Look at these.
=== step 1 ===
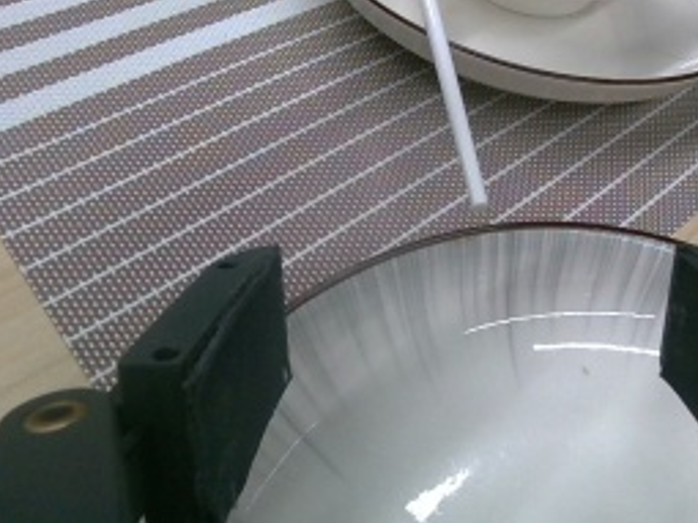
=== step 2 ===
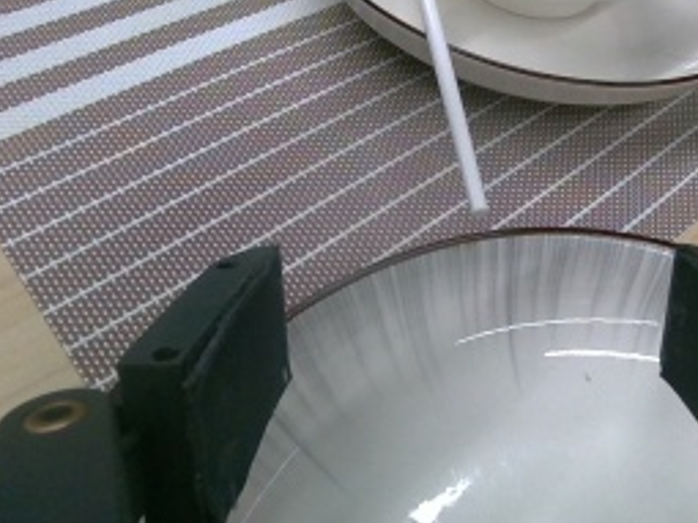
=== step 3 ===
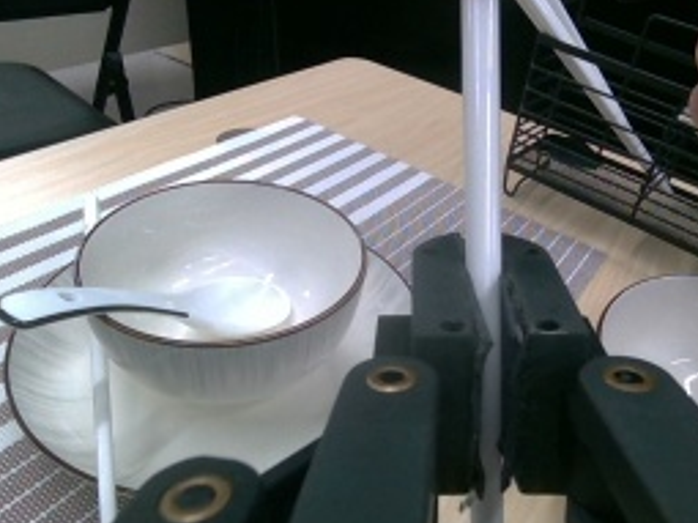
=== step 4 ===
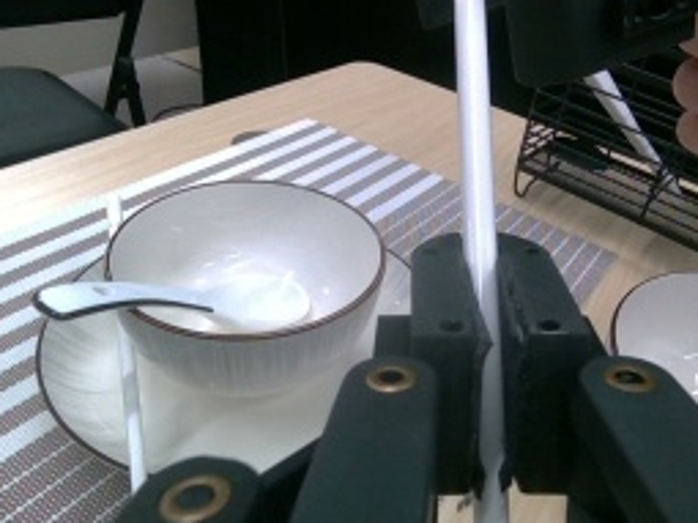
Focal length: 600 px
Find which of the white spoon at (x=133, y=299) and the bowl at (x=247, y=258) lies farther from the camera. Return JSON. {"result": "bowl"}
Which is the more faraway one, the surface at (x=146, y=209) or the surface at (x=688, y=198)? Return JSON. {"result": "surface at (x=688, y=198)"}
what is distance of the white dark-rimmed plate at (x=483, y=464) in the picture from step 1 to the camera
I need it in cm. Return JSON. {"result_cm": 13.2}
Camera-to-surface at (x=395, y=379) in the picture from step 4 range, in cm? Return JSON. {"result_cm": 7.2}
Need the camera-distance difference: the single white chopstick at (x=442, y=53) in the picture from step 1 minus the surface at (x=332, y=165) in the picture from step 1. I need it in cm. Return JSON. {"result_cm": -2.6}
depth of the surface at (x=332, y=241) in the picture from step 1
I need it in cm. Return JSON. {"result_cm": 17.3}
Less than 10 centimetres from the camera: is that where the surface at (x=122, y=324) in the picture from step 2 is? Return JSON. {"result": false}
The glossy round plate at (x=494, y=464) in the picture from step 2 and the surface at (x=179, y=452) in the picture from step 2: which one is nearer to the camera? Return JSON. {"result": "surface at (x=179, y=452) in the picture from step 2"}
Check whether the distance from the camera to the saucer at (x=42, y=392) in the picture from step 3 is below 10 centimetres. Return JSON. {"result": false}
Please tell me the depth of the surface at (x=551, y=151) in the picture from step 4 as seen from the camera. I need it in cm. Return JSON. {"result_cm": 49.4}
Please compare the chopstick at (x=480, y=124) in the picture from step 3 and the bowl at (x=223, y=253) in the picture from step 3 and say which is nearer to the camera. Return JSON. {"result": "chopstick"}
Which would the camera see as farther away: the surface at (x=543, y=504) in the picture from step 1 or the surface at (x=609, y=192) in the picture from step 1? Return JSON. {"result": "surface at (x=609, y=192) in the picture from step 1"}
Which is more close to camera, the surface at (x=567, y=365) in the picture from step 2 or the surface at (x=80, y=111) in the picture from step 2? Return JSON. {"result": "surface at (x=567, y=365) in the picture from step 2"}
